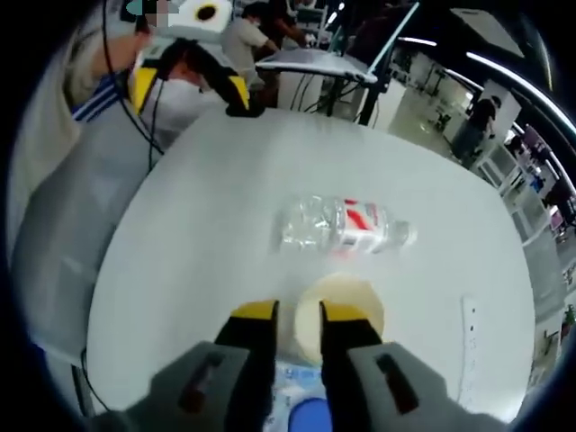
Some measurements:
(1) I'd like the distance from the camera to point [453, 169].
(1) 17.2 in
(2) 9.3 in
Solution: 1
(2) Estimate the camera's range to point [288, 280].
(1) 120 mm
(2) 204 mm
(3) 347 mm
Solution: 2
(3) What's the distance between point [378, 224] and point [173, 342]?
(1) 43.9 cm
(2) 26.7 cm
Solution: 2
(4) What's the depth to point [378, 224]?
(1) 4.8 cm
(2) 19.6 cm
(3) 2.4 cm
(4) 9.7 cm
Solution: 2
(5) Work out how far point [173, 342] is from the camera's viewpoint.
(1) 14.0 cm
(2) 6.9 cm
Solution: 1
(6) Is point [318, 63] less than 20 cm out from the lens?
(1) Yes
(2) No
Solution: 2
